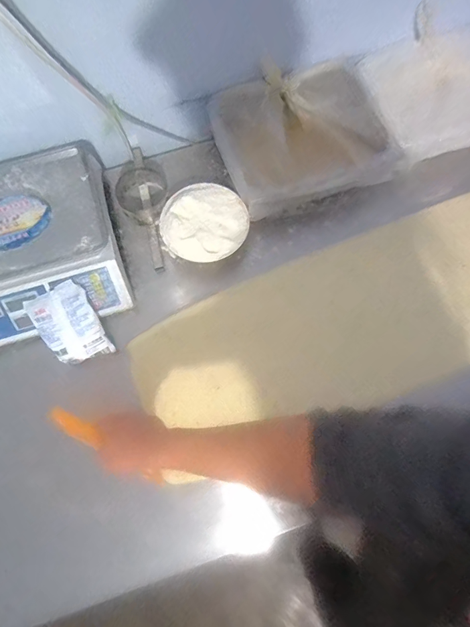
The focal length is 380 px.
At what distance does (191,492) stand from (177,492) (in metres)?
0.026

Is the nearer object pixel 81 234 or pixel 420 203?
pixel 81 234

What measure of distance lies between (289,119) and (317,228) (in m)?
0.222

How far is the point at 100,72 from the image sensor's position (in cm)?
66.5

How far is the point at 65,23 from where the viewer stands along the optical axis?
0.604m

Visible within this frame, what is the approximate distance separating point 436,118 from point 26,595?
131.5 cm

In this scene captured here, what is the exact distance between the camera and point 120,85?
0.690 meters

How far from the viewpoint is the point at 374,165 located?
744mm

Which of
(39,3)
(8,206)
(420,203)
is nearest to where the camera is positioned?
(39,3)

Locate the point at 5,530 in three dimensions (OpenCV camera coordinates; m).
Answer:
(-0.446, 0.421, 0.732)

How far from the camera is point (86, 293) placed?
2.212ft

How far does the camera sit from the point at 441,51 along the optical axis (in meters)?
0.756

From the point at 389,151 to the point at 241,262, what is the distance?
355 millimetres

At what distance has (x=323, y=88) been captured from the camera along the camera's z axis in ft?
2.389

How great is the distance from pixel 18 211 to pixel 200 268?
0.343 meters

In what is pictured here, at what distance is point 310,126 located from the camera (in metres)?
0.748

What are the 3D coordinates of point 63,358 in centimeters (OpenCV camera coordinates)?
(-30.0, 7.8, 66.1)

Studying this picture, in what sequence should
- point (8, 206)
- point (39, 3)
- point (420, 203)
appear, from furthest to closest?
point (420, 203)
point (8, 206)
point (39, 3)

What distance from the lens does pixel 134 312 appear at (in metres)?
0.730

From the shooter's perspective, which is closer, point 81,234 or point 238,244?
point 81,234

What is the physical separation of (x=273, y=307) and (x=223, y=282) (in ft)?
0.368

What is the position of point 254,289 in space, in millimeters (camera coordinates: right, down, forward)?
(38, -46, 734)
